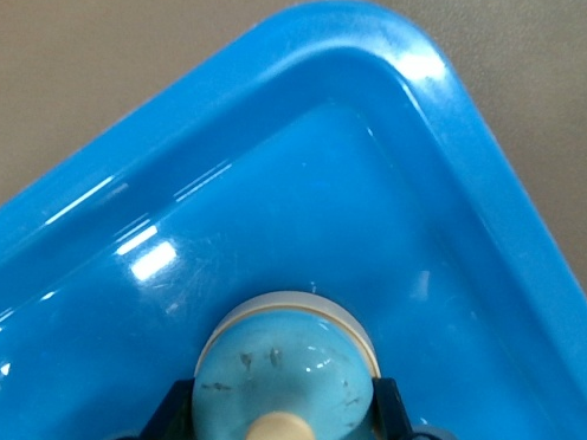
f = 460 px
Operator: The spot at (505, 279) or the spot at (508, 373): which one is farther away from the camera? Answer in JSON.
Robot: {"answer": "spot at (508, 373)"}
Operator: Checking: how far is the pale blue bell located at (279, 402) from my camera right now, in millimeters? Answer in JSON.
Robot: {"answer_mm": 129}
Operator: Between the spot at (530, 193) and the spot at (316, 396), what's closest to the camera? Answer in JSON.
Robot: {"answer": "spot at (316, 396)"}
